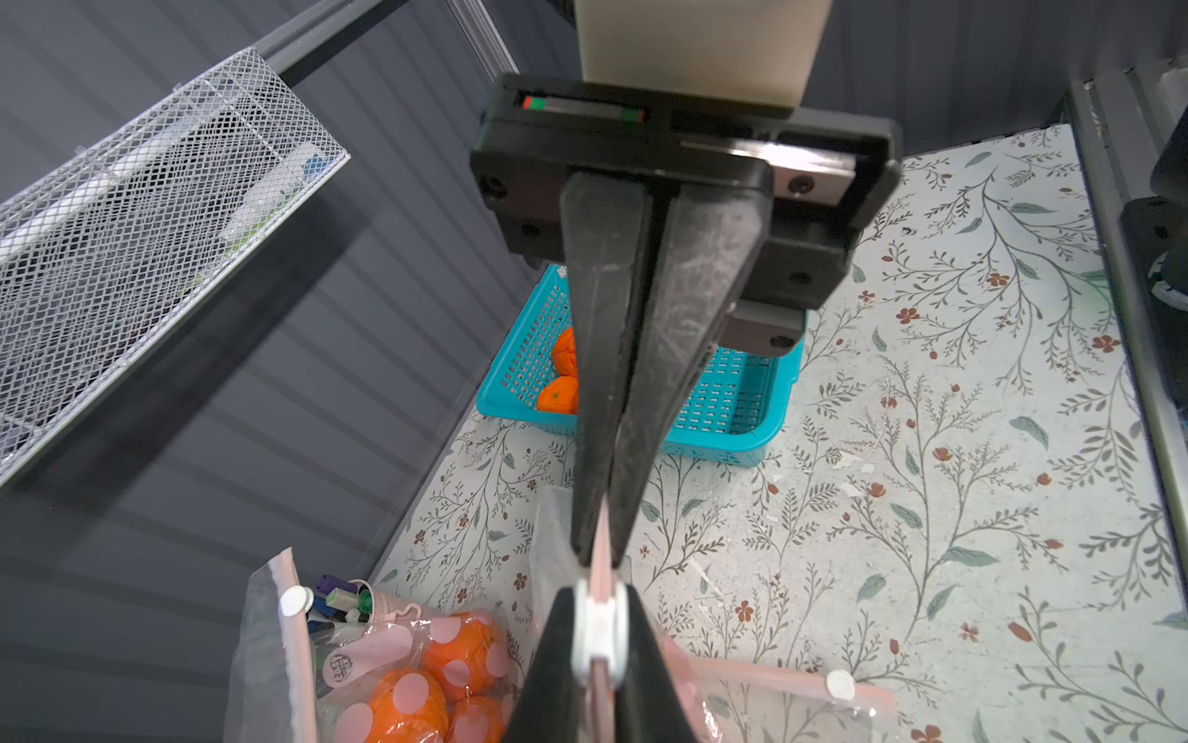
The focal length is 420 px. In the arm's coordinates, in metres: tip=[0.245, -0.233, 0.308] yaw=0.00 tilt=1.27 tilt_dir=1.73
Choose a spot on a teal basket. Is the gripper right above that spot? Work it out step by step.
Teal basket: at (752, 375)
Spot straight below the gripper: (800, 732)
Offset right in the picture ≈ 0.046 m, ignoring height (the point only appears left of the landing spot because of the viewpoint)
Offset up in the picture ≈ 0.285 m
Picture right, in the arm's axes = (cos(yaw), sin(yaw)) = (cos(0.00), sin(0.00)) = (1.000, 0.000)
Picture up, in the arm's axes = (-sin(yaw), cos(yaw)) = (0.000, 1.000)
Move = offset right · picture right + offset up · picture up = 0.046 · (1.000, 0.000) + 0.285 · (0.000, 1.000) = (0.046, 0.285) m
Target = tip + move = (0.245, -0.233) + (0.046, 0.285) = (0.291, 0.052) m
Length of the move = √(0.046² + 0.285²) = 0.289 m
Lined up (within 0.02 m)? 0.289 ≥ 0.02, so no
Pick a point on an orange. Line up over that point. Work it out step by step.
Orange: at (559, 395)
Spot straight below the gripper: (800, 732)
Offset right in the picture ≈ -0.171 m
Offset up in the picture ≈ 0.305 m
Picture right, in the arm's axes = (cos(yaw), sin(yaw)) = (cos(0.00), sin(0.00)) = (1.000, 0.000)
Picture up, in the arm's axes = (-sin(yaw), cos(yaw)) = (0.000, 1.000)
Move = offset right · picture right + offset up · picture up = -0.171 · (1.000, 0.000) + 0.305 · (0.000, 1.000) = (-0.171, 0.305) m
Target = tip + move = (0.245, -0.233) + (-0.171, 0.305) = (0.074, 0.072) m
Length of the move = √((-0.171)² + 0.305²) = 0.350 m
Lined up before moving (within 0.02 m)? 0.350 ≥ 0.02, so no
